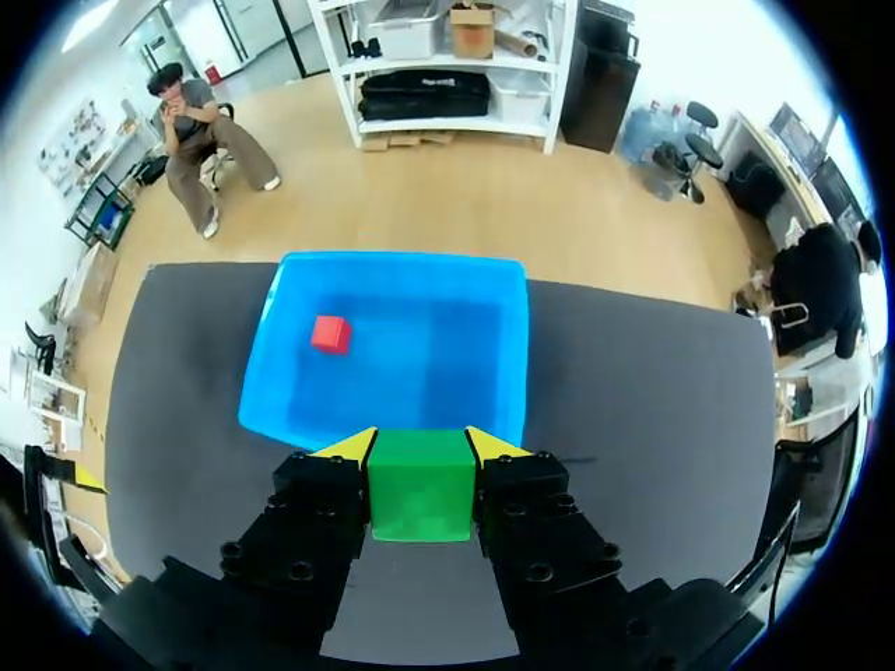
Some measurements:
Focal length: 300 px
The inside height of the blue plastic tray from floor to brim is 7.0 cm.
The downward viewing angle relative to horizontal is 71 degrees.
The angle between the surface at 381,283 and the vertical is 8 degrees.
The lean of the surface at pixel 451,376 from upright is 89 degrees.
